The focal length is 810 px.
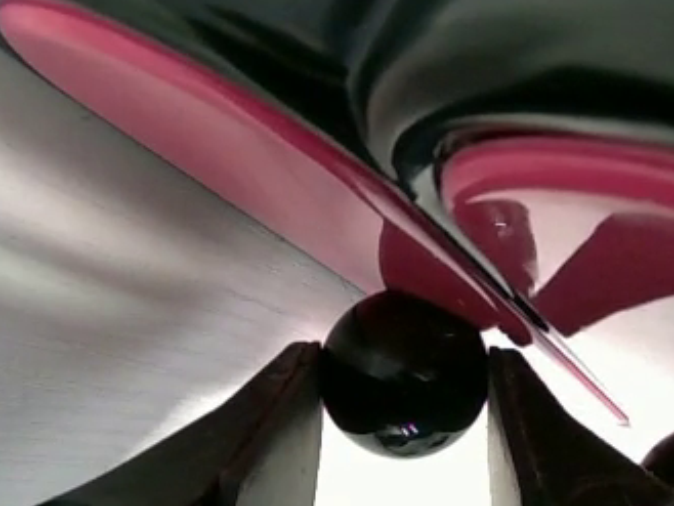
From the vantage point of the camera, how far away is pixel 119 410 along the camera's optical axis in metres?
0.14

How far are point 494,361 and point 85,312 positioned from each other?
0.216 feet

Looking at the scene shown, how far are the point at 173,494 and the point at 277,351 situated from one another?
91 millimetres

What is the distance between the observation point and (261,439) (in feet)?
0.33

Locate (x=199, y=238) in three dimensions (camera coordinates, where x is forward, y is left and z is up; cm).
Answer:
(14.6, 2.4, 0.2)

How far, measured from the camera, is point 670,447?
10.9cm

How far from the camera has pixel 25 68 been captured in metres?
0.11

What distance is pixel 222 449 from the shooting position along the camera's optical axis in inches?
3.75

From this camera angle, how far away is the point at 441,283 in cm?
12.2

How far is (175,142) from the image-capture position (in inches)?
4.13

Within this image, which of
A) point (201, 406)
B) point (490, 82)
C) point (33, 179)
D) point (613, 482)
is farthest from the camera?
point (201, 406)

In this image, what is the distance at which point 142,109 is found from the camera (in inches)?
3.69

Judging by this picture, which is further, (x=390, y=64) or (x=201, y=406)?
(x=201, y=406)

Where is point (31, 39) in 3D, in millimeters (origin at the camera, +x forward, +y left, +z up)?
(86, 31, 21)

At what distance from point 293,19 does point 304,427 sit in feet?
0.25

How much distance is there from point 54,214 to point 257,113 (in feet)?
0.19

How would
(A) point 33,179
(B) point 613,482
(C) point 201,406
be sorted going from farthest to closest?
1. (C) point 201,406
2. (A) point 33,179
3. (B) point 613,482

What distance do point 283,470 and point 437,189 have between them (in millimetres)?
57

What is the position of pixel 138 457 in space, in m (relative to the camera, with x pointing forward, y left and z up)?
(0.095, 0.023, -0.024)

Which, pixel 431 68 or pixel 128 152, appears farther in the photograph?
pixel 128 152

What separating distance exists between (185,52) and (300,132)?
1.2 cm

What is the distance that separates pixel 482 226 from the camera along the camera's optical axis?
76 mm

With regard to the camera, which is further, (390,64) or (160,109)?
(160,109)
